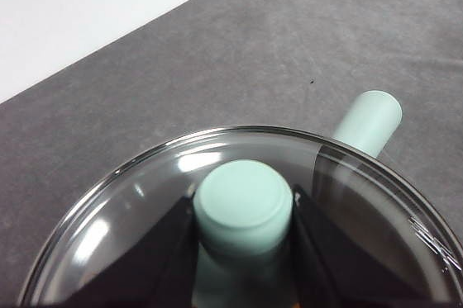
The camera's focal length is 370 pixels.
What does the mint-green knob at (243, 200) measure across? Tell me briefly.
In reality, the mint-green knob at (243, 200) is 2.6 cm wide.
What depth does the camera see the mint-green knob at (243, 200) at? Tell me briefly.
The camera sees the mint-green knob at (243, 200) at a depth of 11.0 cm.
